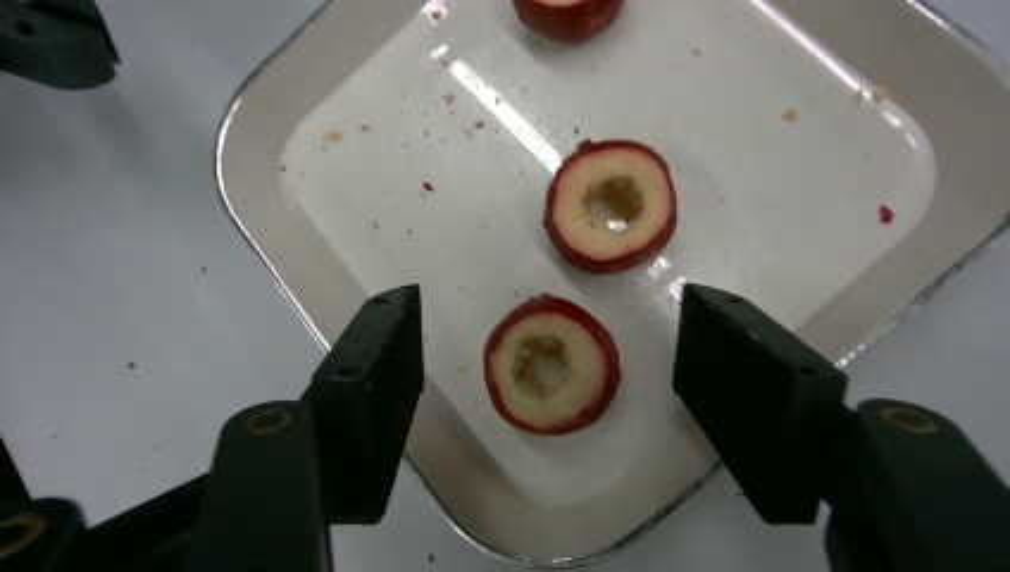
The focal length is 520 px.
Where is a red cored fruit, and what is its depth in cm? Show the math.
Pixel: (551, 363)
Opposite edges: (502, 321), (596, 416)
Apparent size = √((596 − 502)² + (416 − 321)²) = 134 px
True size ≈ 2.8 cm
Distance from the camera = focal length × true size / apparent size = 520 × 2.8 / 134 = 10.9 cm
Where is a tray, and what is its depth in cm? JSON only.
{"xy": [818, 110], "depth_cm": 12.6}
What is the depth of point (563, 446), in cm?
12.7
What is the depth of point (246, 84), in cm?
14.0
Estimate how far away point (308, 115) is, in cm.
15.4
